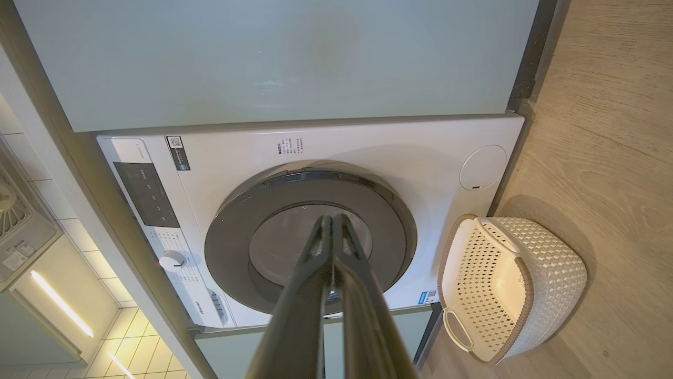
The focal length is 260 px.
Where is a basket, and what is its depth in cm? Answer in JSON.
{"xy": [527, 301], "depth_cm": 40.0}
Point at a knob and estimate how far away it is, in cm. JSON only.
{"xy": [171, 261], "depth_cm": 58.2}
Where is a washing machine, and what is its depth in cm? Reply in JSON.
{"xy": [230, 186], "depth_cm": 51.0}
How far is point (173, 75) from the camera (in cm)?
39.6
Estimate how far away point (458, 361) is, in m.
0.882
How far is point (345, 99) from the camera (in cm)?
45.4
